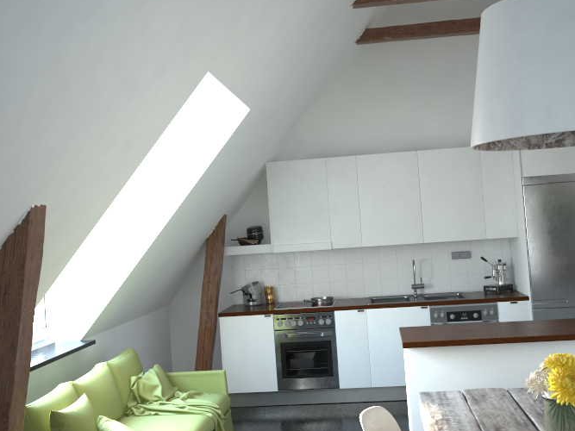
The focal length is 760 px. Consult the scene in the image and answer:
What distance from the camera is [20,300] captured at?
3.32m

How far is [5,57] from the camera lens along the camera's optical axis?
2.39 m

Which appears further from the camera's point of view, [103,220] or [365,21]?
[365,21]

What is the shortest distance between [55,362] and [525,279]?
4282 millimetres

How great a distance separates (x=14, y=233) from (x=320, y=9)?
9.94ft

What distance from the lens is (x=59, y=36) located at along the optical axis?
8.50ft

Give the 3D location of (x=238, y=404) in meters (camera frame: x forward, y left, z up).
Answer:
(7.42, 0.47, -1.82)

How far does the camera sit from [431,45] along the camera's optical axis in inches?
312

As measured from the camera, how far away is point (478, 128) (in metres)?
2.81

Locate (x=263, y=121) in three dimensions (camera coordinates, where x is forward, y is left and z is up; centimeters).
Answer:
(629, 20, 78)

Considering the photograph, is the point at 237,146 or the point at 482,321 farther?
the point at 482,321

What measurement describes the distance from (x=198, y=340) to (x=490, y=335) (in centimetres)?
344

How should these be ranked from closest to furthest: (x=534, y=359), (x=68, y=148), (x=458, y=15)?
(x=68, y=148) → (x=534, y=359) → (x=458, y=15)

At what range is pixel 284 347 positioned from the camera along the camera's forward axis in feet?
24.0

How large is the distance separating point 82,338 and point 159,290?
149 cm

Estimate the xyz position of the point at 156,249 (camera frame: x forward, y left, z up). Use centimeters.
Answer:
(597, 102, -26)

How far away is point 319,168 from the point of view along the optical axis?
7.58 m

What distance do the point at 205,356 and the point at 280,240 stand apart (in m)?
1.35

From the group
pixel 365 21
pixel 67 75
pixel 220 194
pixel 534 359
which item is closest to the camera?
pixel 67 75

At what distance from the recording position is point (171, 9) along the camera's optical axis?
10.6ft

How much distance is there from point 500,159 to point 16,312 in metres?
5.28

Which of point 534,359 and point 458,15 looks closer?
point 534,359

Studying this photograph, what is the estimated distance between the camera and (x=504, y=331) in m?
5.07
